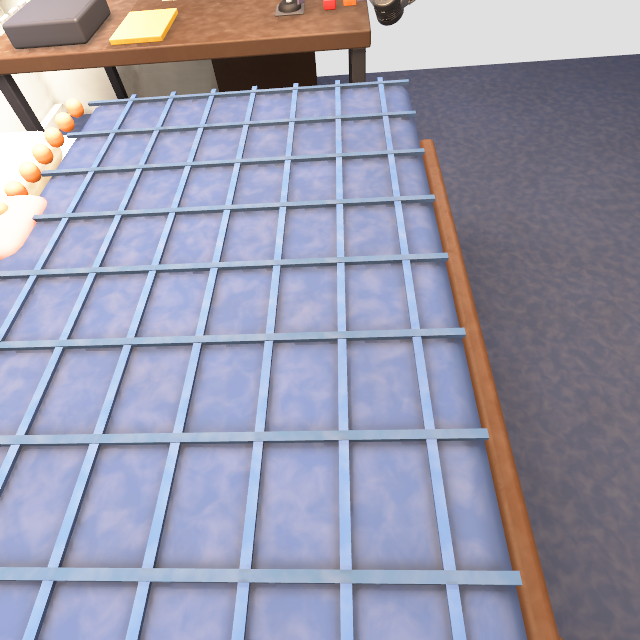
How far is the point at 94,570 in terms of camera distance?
0.62 meters

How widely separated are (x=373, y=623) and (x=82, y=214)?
3.597 ft

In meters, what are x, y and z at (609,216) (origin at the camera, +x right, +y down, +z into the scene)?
(1.480, -0.529, 2.248)

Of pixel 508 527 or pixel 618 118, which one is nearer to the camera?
pixel 508 527

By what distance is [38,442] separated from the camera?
29.44 inches

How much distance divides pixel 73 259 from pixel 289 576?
85.4 centimetres

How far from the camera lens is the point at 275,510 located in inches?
26.15

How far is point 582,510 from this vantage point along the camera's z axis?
1433 mm

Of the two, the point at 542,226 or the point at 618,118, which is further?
the point at 618,118

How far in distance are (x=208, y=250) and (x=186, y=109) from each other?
0.70 m

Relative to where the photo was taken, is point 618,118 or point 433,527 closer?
point 433,527

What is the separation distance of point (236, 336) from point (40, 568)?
45.9cm

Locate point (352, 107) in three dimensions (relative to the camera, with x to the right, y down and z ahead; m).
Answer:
(0.101, -0.662, 1.370)

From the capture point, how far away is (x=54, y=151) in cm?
140.7

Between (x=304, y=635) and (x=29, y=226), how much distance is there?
110.8cm

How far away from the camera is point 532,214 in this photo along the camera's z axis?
230.0 cm

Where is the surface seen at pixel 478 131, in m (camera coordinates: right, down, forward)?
(1.010, -1.202, 2.803)

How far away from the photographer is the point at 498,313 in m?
1.93

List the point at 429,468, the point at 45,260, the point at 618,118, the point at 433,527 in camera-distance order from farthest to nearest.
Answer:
the point at 618,118, the point at 45,260, the point at 429,468, the point at 433,527

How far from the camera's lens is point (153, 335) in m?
0.88

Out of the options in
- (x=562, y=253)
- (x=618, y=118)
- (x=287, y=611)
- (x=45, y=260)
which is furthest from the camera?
(x=618, y=118)

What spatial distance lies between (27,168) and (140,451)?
0.95 metres

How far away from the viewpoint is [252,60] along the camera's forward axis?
115.84 inches
